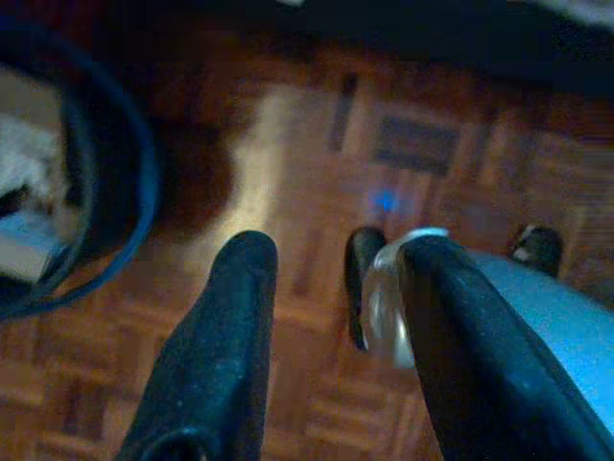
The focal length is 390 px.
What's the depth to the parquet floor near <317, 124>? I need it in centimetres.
61.0 centimetres

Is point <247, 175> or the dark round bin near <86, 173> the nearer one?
the dark round bin near <86, 173>

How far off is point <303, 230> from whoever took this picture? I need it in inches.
25.2 inches

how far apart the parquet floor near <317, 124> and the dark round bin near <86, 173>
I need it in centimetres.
36.2 centimetres

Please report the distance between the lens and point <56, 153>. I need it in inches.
18.6 inches

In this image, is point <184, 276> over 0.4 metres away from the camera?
yes

